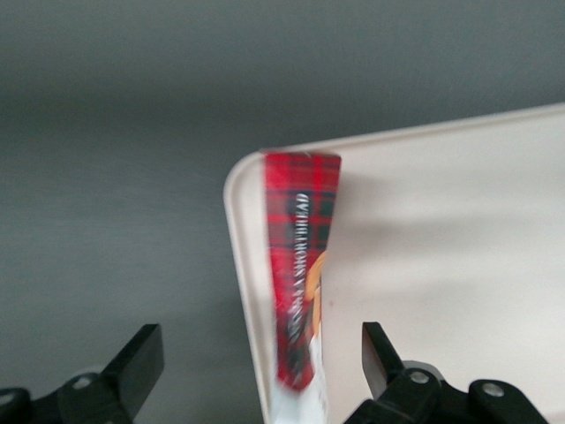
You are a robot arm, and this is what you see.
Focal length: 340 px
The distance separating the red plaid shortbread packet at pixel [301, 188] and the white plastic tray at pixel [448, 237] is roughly 6.6 in.
